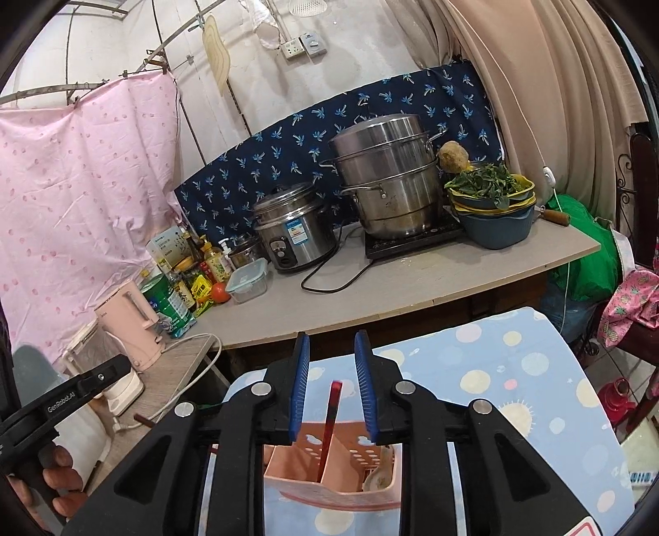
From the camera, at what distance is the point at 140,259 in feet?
2.792

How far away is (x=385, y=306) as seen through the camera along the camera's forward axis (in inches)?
20.60

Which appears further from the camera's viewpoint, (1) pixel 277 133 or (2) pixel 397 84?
(1) pixel 277 133

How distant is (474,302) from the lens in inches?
24.12

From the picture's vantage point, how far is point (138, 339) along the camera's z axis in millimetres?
575

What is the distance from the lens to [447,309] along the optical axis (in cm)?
60.9

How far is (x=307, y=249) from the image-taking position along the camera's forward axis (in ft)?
2.642

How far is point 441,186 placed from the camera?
64.8cm

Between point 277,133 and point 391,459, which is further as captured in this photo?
point 277,133

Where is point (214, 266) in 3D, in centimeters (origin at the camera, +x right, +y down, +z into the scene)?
(-48.2, -4.6, 97.5)

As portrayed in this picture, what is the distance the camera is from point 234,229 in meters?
1.146

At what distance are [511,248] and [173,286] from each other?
42.72 inches

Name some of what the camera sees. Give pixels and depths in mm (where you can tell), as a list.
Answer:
- red chopstick (331,417)
- pink utensil caddy (330,474): 187 mm
- dotted blue tablecloth (515,371): 291 mm

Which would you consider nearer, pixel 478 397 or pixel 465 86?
pixel 478 397

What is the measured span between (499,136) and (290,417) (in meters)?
1.026

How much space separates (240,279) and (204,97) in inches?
36.73

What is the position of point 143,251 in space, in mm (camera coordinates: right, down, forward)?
(-818, -111, 889)

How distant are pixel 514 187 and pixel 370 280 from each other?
42.6cm
